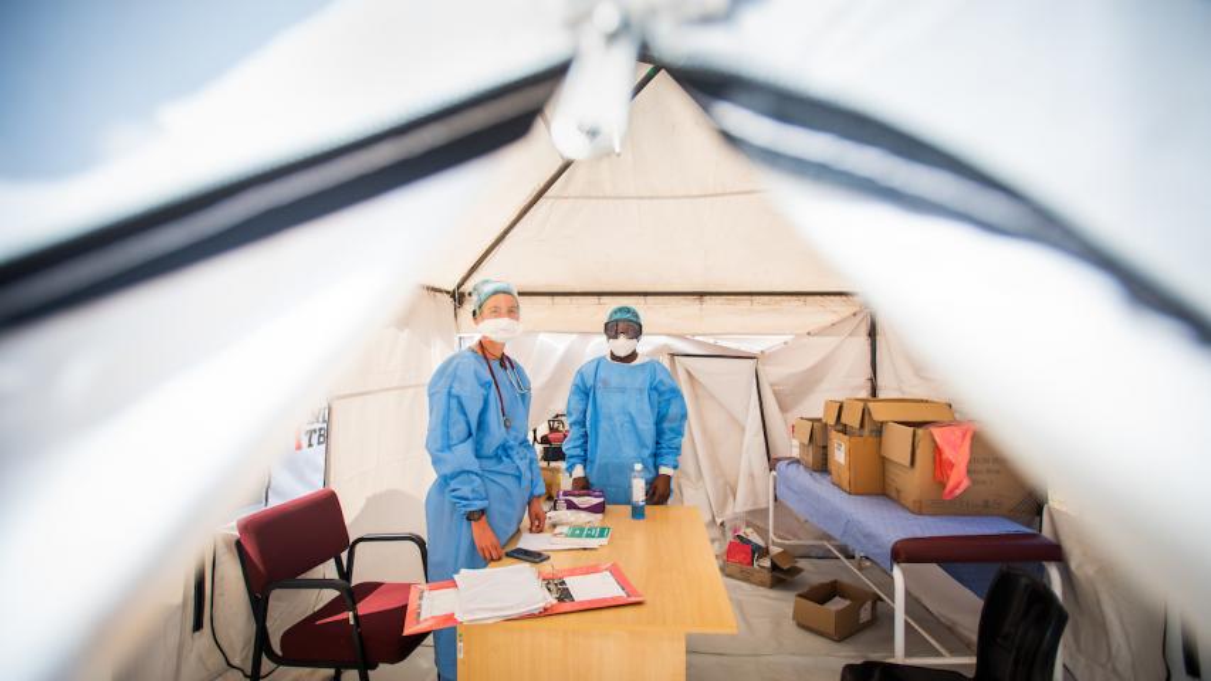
Find how much deeper the cardboard box at pixel (927,490) is than the white paper on table at pixel (499,593) in this image. 0.80 m
What's the straight distance from the white paper on table at pixel (499,593) over to the stethoscope at pixel (507,375)? 0.75 m
Given the spot at (459,552) and the blue mattress, return the one farther from the camera. The blue mattress
Check whether the stethoscope lies at a greater depth than the spot at (1115,413). Yes
